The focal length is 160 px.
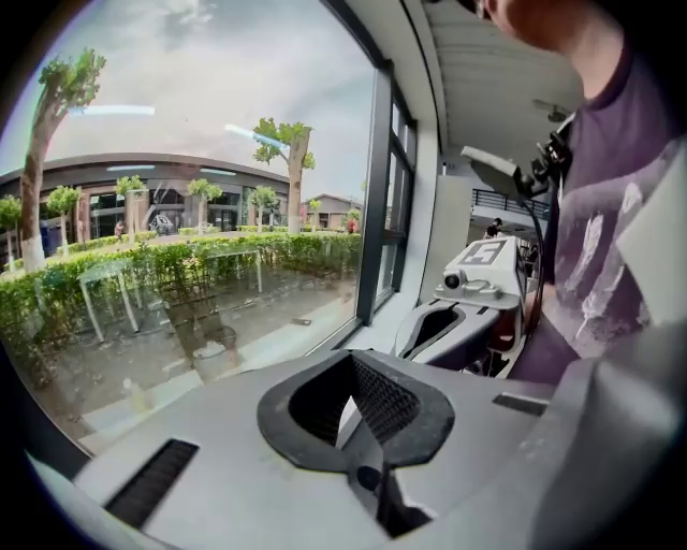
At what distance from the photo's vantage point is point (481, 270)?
0.141 metres

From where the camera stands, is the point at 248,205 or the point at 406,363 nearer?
the point at 406,363

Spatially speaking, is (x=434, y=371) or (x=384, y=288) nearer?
(x=434, y=371)

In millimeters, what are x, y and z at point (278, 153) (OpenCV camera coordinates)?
(-245, -429, 474)

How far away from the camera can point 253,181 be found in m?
0.447

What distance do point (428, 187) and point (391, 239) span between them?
75.0 centimetres

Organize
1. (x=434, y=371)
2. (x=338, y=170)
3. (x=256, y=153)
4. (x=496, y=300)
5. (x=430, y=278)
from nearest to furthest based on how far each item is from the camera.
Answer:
(x=434, y=371), (x=496, y=300), (x=256, y=153), (x=338, y=170), (x=430, y=278)

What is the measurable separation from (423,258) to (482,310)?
154.8 cm

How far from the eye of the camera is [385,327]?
1.037m

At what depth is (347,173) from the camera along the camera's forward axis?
2.454 ft

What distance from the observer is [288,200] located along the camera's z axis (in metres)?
0.558

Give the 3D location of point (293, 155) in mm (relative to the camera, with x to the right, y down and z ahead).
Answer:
(-203, -448, 518)

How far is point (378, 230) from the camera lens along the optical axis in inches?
35.17

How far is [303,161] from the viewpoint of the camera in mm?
556

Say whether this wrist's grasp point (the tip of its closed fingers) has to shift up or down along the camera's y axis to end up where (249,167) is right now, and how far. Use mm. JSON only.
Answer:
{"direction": "up", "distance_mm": 398}

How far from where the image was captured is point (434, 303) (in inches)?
7.03

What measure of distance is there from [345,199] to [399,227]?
0.814 meters

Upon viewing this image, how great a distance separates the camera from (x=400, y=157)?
1.045m

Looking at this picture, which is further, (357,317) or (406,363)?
(357,317)

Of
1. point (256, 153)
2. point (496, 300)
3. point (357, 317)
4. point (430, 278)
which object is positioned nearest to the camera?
point (496, 300)

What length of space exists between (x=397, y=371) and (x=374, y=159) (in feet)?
3.384

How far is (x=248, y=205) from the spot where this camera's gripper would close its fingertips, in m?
0.551

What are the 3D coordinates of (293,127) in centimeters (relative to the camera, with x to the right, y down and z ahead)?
(-20.5, -55.8, 47.7)

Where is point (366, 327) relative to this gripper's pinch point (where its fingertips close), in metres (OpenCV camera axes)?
(0.116, 0.294, 0.908)

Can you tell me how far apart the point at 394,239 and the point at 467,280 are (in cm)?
117.5

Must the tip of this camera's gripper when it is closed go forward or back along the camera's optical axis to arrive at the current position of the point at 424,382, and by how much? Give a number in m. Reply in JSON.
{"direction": "back", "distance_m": 0.049}

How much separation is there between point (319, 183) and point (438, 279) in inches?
55.37
